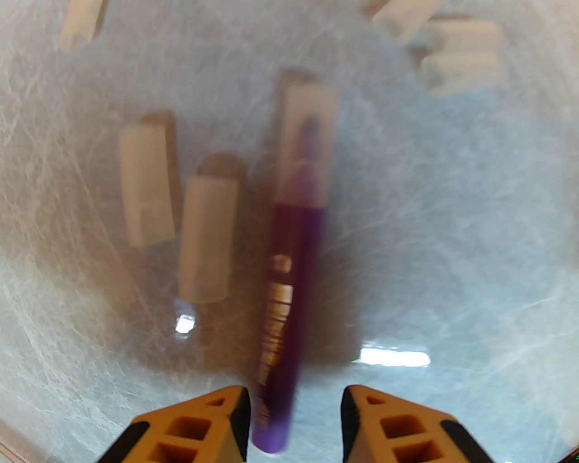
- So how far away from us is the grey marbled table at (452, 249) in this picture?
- 10.1 centimeters, roughly.
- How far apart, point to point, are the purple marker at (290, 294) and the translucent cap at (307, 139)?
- approx 4.8 centimeters
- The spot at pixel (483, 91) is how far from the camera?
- Roughly 9.0 centimeters from the viewpoint.
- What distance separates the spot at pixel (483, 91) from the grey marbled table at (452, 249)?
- Around 6.7 centimeters, point to point.
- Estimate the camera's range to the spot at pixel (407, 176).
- It's about 9.5 centimeters away.
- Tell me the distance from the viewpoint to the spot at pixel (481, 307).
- 10.7 centimeters or so.
